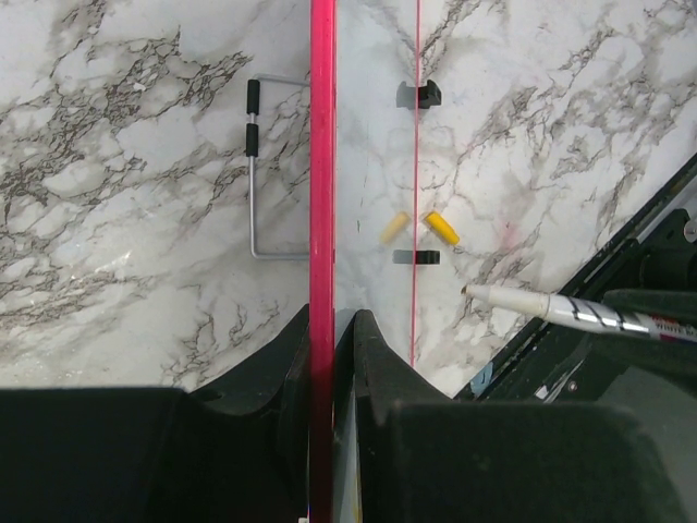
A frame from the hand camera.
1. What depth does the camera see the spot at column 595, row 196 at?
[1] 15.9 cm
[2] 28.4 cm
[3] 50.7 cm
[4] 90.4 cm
[3] 50.7 cm
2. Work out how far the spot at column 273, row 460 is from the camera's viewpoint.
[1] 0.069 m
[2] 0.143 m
[1] 0.069 m
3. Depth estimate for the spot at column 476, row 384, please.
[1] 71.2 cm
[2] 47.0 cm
[2] 47.0 cm
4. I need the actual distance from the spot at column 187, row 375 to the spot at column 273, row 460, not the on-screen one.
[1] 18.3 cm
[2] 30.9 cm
[2] 30.9 cm
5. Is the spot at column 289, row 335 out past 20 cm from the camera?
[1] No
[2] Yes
[1] No
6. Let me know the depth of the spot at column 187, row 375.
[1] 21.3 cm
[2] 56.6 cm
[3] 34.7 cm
[3] 34.7 cm
